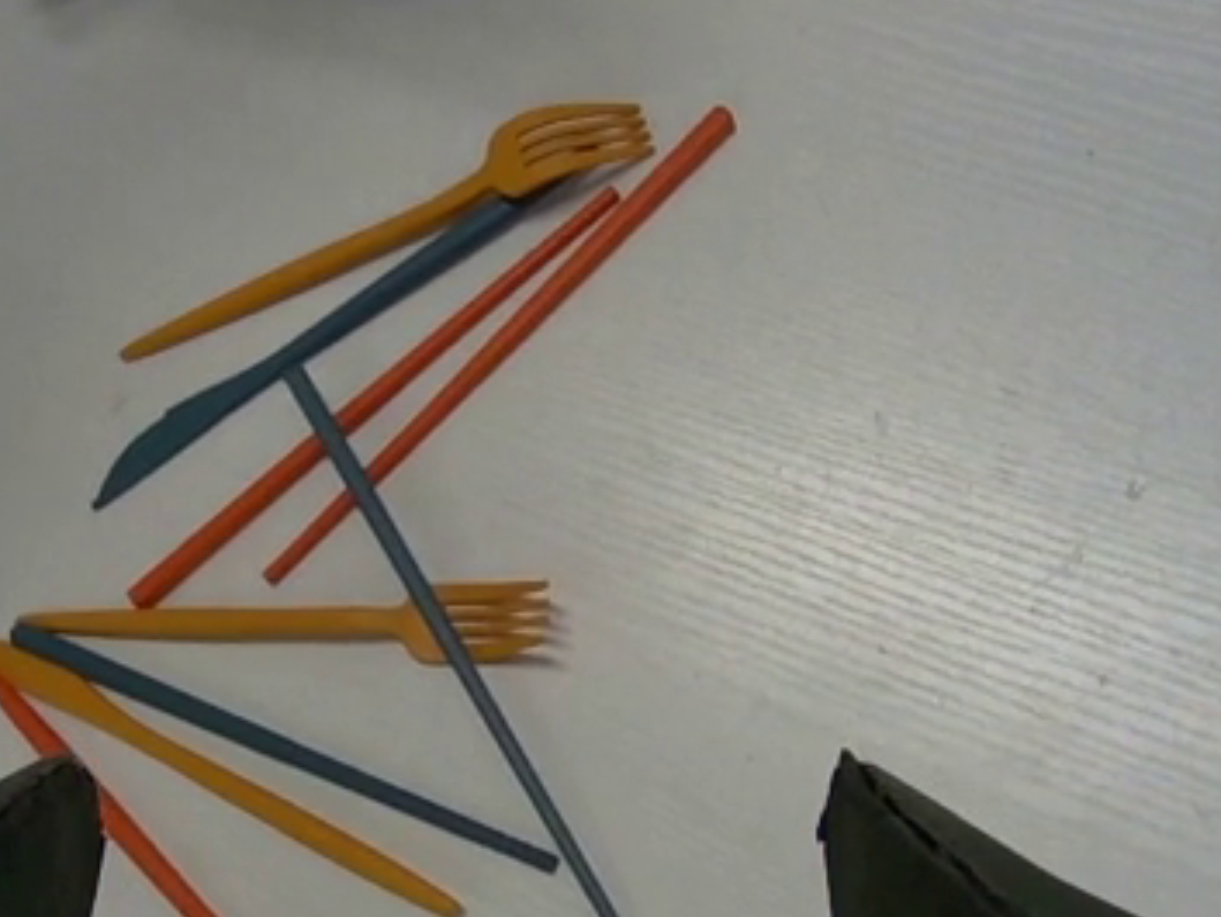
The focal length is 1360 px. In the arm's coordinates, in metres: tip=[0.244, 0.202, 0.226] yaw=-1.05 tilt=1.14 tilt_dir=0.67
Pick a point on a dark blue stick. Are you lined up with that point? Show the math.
Dark blue stick: at (295, 378)
Where the gripper would land if lowered straight down: (743, 887)
Error right in the picture: about -0.124 m
Error up in the picture: about 0.147 m
Picture right, in the arm's axes = (cos(yaw), sin(yaw)) = (cos(-1.05), sin(-1.05)) = (0.498, -0.867)
Picture up, in the arm's axes = (-sin(yaw), cos(yaw)) = (0.867, 0.498)
Move = error right * picture right + error up * picture up = -0.124 * (0.498, -0.867) + 0.147 * (0.867, 0.498) = (0.066, 0.181) m
Target = tip + move = (0.244, 0.202) + (0.066, 0.181) = (0.310, 0.383) m
Length of the move = sqrt(0.066^2 + 0.181^2) = 0.193 m
Lined up (within 0.02 m)? 0.193 >= 0.02, so no
